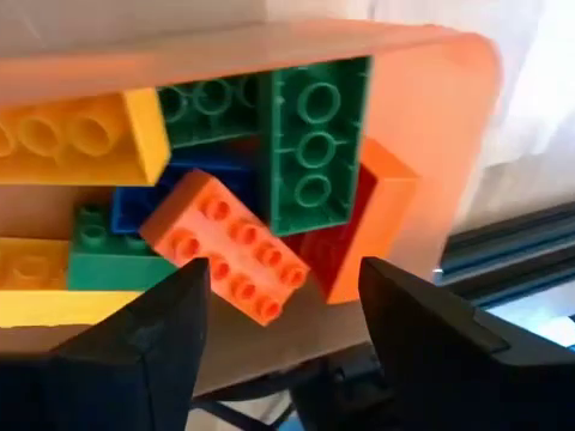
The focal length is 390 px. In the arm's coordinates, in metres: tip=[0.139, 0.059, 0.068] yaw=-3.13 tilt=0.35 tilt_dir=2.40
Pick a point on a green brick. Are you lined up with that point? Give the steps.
Green brick: at (209, 107)
Going straight down, the gripper lands at: (250, 208)
Gap right in the picture ≈ -0.012 m
Gap up in the picture ≈ 0.035 m
Picture right, in the arm's axes = (cos(yaw), sin(yaw)) = (cos(-3.13), sin(-3.13)) = (-1.000, -0.012)
Picture up, in the arm's axes = (-sin(yaw), cos(yaw)) = (0.012, -1.000)
Move = gap right × picture right + gap up × picture up = -0.012 × (-1.000, -0.012) + 0.035 × (0.012, -1.000) = (0.012, -0.035) m
Goal = tip + move = (0.139, 0.059) + (0.012, -0.035) = (0.151, 0.024) m
Distance to move = √(0.012² + (-0.035)²) = 0.037 m
Lined up (within 0.02 m)? 0.037 ≥ 0.02, so no
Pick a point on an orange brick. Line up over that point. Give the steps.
Orange brick: at (200, 225)
Going straight down, the gripper lands at: (250, 208)
Gap right in the picture ≈ -0.019 m
Gap up in the picture ≈ -0.002 m
Picture right, in the arm's axes = (cos(yaw), sin(yaw)) = (cos(-3.13), sin(-3.13)) = (-1.000, -0.012)
Picture up, in the arm's axes = (-sin(yaw), cos(yaw)) = (0.012, -1.000)
Move = gap right × picture right + gap up × picture up = -0.019 × (-1.000, -0.012) + (-0.002) × (0.012, -1.000) = (0.019, 0.002) m
Goal = tip + move = (0.139, 0.059) + (0.019, 0.002) = (0.158, 0.061) m
Distance to move = √(0.019² + 0.002²) = 0.019 m
Lined up before the move (within 0.02 m)? 0.019 < 0.02, so yes
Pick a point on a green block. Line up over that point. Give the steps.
Green block: at (115, 263)
Going straight down, the gripper lands at: (250, 208)
Gap right in the picture ≈ -0.050 m
Gap up in the picture ≈ -0.018 m
Picture right, in the arm's axes = (cos(yaw), sin(yaw)) = (cos(-3.13), sin(-3.13)) = (-1.000, -0.012)
Picture up, in the arm's axes = (-sin(yaw), cos(yaw)) = (0.012, -1.000)
Move = gap right × picture right + gap up × picture up = -0.050 × (-1.000, -0.012) + (-0.018) × (0.012, -1.000) = (0.050, 0.019) m
Goal = tip + move = (0.139, 0.059) + (0.050, 0.019) = (0.189, 0.078) m
Distance to move = √(0.050² + 0.019²) = 0.053 m
Lined up before the move (within 0.02 m)? 0.053 ≥ 0.02, so no
